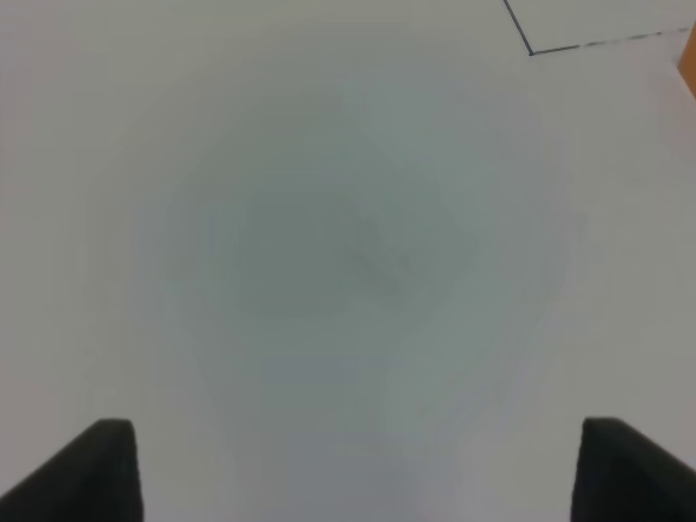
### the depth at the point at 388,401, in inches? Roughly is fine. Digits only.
14

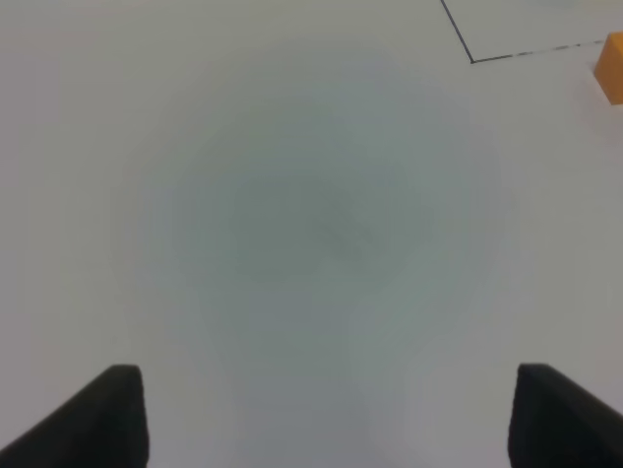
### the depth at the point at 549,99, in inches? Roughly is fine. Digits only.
19

